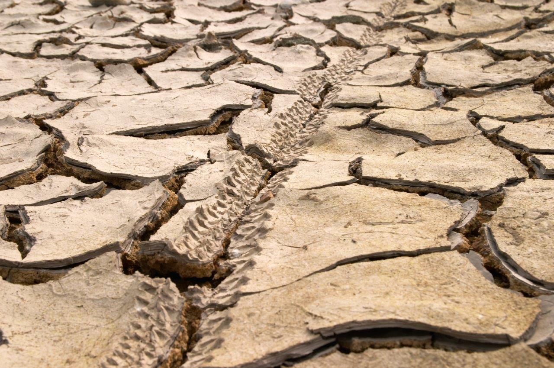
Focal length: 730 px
estimated depth of the dried soil fragment at (343, 230): 0.610 m.
